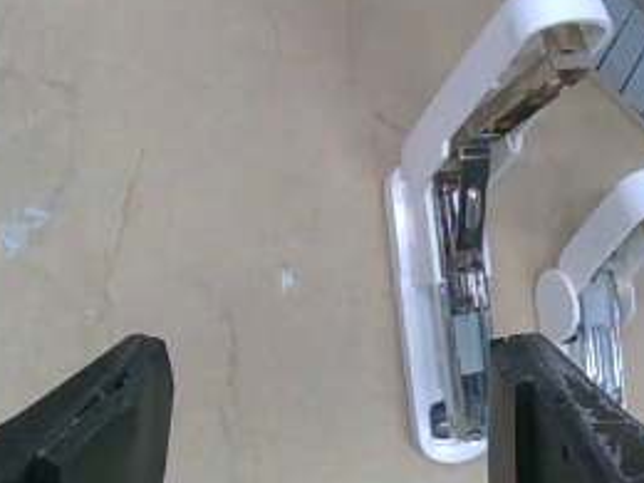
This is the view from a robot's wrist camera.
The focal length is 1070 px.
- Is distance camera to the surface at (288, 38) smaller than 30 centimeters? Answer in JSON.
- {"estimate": false}
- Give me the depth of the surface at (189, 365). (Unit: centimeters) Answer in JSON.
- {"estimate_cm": 35.0}
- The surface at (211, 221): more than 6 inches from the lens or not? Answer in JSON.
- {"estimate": true}
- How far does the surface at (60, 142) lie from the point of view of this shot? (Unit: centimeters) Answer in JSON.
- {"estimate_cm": 34.1}
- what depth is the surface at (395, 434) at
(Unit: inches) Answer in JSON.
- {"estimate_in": 14.7}
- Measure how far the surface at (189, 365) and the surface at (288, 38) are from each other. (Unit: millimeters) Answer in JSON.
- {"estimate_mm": 116}
